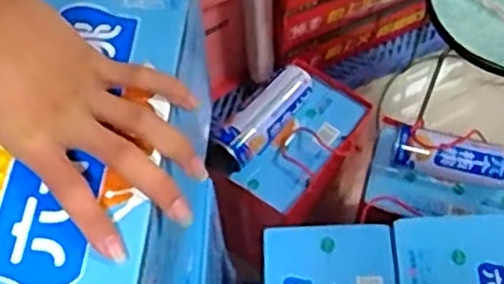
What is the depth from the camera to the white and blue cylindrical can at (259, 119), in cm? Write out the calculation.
Edges: (211, 166), (309, 74)
Physical size across the view ≈ 19.6 cm
Size in pixels = √((309 - 211)² + (166 - 74)²) = 134 px
Focal length ≈ 720 px
Distance = focal length × physical size / size in pixels = 720 × 19.6 / 134 = 105.3 cm
